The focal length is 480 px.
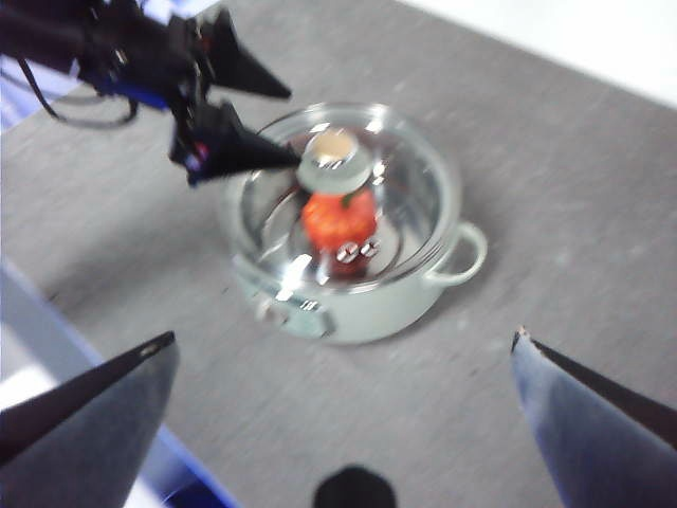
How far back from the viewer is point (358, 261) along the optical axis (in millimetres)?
520

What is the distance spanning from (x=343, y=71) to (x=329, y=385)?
0.518m

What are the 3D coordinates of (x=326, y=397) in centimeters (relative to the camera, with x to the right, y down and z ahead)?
(-2.2, 15.1, 49.8)

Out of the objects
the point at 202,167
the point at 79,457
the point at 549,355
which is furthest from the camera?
the point at 202,167

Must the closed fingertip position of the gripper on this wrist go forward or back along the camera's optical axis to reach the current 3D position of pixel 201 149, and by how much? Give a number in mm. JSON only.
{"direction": "forward", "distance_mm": 265}

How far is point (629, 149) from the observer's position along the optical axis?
2.134 feet

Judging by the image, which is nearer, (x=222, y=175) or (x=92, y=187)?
(x=222, y=175)

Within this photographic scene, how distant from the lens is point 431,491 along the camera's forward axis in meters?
0.444

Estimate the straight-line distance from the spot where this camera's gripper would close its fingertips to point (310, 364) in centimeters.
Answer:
39.7

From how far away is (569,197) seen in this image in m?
0.616

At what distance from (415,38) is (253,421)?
2.188ft

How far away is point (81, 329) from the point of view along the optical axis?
55.6 cm

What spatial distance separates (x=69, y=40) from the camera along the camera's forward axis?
339 mm

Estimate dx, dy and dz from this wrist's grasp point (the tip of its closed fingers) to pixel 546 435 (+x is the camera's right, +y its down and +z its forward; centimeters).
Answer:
(4.7, 1.7, -2.0)

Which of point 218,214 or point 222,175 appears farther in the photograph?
point 218,214

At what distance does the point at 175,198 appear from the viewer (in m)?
0.657

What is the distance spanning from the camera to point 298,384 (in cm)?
50.6

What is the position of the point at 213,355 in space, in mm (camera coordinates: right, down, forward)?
(-148, 114, 530)

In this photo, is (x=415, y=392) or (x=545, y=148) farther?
(x=545, y=148)

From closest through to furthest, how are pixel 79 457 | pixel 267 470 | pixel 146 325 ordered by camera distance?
pixel 79 457 → pixel 267 470 → pixel 146 325

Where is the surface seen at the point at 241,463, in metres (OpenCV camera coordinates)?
(-0.103, 0.206, 0.467)

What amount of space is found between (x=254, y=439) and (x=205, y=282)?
199mm

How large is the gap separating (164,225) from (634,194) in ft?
1.997

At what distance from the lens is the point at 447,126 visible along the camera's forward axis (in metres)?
0.696

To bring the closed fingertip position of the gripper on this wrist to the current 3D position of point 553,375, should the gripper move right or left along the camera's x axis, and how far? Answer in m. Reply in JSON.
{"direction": "right", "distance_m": 0.047}

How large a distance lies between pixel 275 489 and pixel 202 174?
0.989 feet

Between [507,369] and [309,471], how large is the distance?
0.741ft
